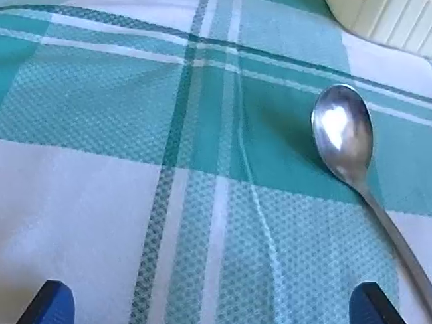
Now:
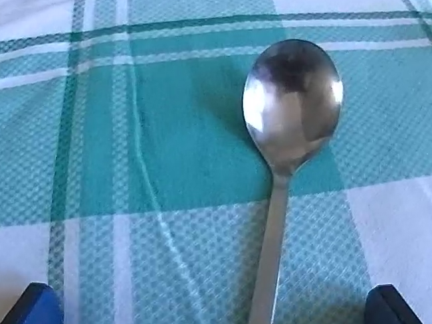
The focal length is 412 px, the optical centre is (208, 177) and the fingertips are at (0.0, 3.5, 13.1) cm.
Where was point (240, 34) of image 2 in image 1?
[323, 80]
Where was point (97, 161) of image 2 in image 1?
[207, 133]
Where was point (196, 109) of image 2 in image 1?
[285, 123]
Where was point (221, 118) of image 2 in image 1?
[303, 135]
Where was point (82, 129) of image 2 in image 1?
[197, 107]
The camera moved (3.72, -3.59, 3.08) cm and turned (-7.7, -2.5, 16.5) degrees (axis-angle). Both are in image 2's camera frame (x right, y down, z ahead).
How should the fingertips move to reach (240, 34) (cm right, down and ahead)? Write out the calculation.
Same point in image 1: (323, 80)
Lens distortion: small
Corrected for the turn = (323, 80) rotated by (7.7, 2.5, -16.5) degrees = (306, -15)
Disparity in x = 306 - 240 = 66 px
Pixels from centre = 306 - 208 = 98 px
Depth = (focal length × move right - pixels from centre × move ahead) / disparity = (412 × 3.72 - 98 × 3.08) / 66 = (1532.64 - 301.84) / 66 = 1230.8 / 66 = 18.6 cm
Right of the camera ≈ 1.5 cm
Down from the camera ≈ -6.8 cm
Offset = (right, down, depth) - fingertips = (1.5, -6.8, 18.6) - (0.0, 3.5, 13.1) = (1.5, -10.3, 5.5) cm
Between the fingers? no
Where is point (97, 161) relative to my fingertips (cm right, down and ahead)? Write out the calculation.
Same point in image 1: (207, 133)
Lens distortion: small
Corrected for the turn = (207, 133) rotated by (7.7, 2.5, -16.5) degrees = (204, 76)
Disparity in x = 204 - 97 = 107 px
Pixels from centre = 204 - 208 = -4 px
Depth = (focal length × move right - pixels from centre × move ahead) / disparity = (412 × 3.72 - (-4) × 3.08) / 107 = (1532.64 - (-12.32)) / 107 = 1544.96 / 107 = 14.4 cm
Right of the camera = (x - centre x) × depth / focal length = (97 - 208) × 14.4 / 412 = -3.9 cm
Down from the camera = (y - centre y) × depth / focal length = (161 - 177) × 14.4 / 412 = -0.6 cm
Offset = (right, down, depth) - fingertips = (-3.9, -0.6, 14.4) - (0.0, 3.5, 13.1) = (-3.9, -4.1, 1.3) cm
Between the fingers? no
